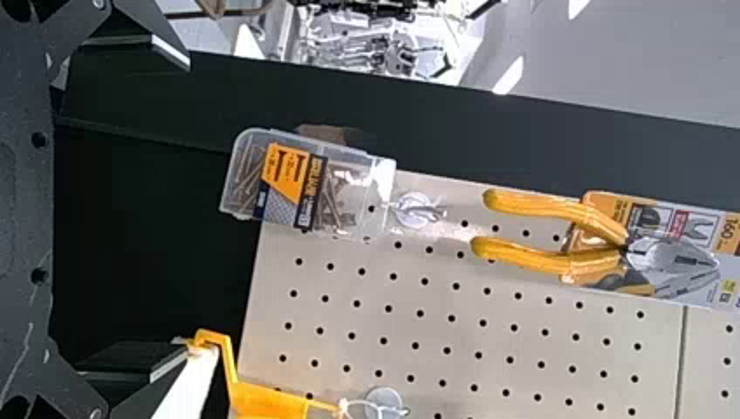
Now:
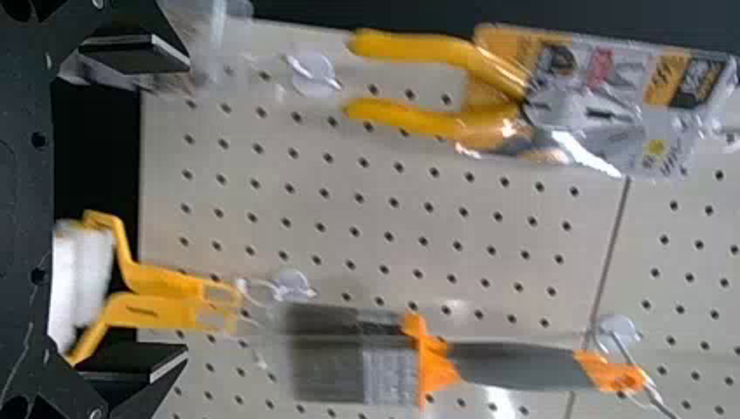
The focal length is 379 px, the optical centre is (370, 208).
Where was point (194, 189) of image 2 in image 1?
[298, 307]
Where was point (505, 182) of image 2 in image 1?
[579, 305]
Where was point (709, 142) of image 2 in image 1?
out of view
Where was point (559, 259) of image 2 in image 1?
[635, 378]
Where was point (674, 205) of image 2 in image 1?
[730, 328]
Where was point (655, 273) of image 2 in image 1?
[725, 394]
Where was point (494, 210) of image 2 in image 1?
[573, 331]
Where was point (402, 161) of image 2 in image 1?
[491, 286]
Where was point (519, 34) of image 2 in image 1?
[616, 197]
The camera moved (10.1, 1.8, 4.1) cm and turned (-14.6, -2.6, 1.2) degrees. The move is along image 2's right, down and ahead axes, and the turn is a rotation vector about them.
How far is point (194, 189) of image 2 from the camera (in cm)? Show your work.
Match in image 1: (298, 307)
Lens distortion: small
Without the rotation = (298, 307) rotated by (14.6, 2.6, -1.2) degrees = (319, 209)
Disparity in x = 319 − 194 = 125 px
Pixels from centre = 319 − 370 = -51 px
Depth = (focal length × move right − pixels from centre × move ahead) / disparity = (379 × 10.1 − (-51) × 4.1) / 125 = (3827.9 − (-209.1)) / 125 = 4037 / 125 = 32.3 cm
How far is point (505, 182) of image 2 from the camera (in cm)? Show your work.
Match in image 1: (579, 305)
Lens distortion: small
Without the rotation = (579, 305) rotated by (14.6, 2.6, -1.2) degrees = (596, 203)
Disparity in x = 596 − 505 = 91 px
Pixels from centre = 596 − 370 = 226 px
Depth = (focal length × move right − pixels from centre × move ahead) / disparity = (379 × 10.1 − 226 × 4.1) / 91 = (3827.9 − 926.6) / 91 = 2901.3 / 91 = 31.9 cm
